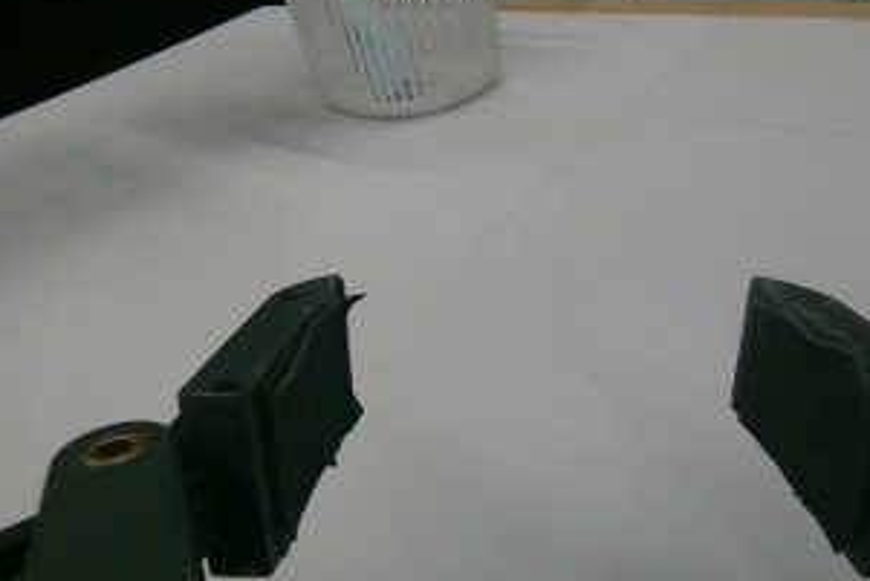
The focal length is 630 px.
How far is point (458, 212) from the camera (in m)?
0.280
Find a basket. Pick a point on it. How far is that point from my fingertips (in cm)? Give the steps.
Where the fingertips would meet: pixel (543, 339), depth: about 11.2 cm
Basket: pixel (440, 56), depth: about 35.3 cm
Ahead = object depth - fingertip depth = 35.3 - 11.2 = 24.1 cm
Right of the fingertips: about -3.8 cm
Down from the fingertips: about -14.5 cm
Straight-line distance = sqrt(ahead^2 + right^2 + down^2) = sqrt(24.1^2 + (-3.8)^2 + (-14.5)^2) = 28.4 cm
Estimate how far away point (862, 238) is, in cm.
22.0
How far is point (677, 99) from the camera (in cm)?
32.6
